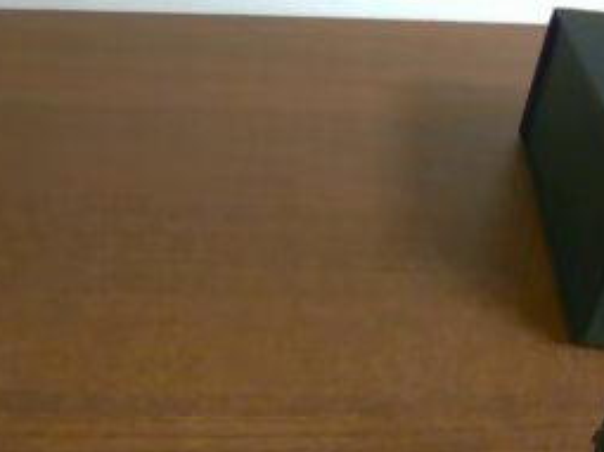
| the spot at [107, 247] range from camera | 37.2 centimeters. |
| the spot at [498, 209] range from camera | 42.1 centimeters. |
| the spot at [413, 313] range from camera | 35.4 centimeters. |
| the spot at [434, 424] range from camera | 30.9 centimeters. |
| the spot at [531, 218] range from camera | 41.7 centimeters. |
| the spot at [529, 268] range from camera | 38.6 centimeters. |
